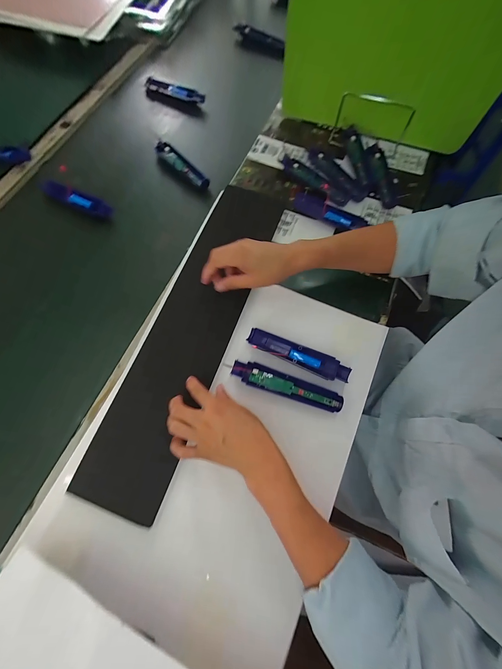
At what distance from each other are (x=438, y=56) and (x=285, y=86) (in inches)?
8.74

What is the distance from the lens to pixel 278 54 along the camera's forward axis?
0.753 metres

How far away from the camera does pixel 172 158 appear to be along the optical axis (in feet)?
1.932

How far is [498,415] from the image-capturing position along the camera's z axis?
22.9 cm

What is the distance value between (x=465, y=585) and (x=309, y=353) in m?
0.285

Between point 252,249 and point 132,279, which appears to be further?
point 132,279

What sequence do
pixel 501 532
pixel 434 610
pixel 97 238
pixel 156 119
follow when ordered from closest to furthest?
pixel 501 532, pixel 434 610, pixel 97 238, pixel 156 119

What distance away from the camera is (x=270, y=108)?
0.997m

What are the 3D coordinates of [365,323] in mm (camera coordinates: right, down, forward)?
(198, -19, 457)

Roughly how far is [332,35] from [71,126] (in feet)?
2.151

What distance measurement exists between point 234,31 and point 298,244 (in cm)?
84.9

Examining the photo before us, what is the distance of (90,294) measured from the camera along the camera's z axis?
0.588m

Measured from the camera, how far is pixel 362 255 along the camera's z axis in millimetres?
387

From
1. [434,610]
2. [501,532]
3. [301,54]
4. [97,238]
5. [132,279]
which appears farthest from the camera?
[132,279]

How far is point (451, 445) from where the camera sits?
0.284 m

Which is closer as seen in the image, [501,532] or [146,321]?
[501,532]

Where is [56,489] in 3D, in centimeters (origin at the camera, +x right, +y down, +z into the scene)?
(-26.6, 21.2, 36.1)

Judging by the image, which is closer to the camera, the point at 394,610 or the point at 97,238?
the point at 394,610

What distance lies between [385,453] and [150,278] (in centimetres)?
56.1

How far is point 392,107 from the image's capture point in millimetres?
540

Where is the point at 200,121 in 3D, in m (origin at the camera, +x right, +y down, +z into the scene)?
(-0.129, -0.540, 0.669)

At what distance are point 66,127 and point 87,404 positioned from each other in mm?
667

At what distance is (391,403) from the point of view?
432mm
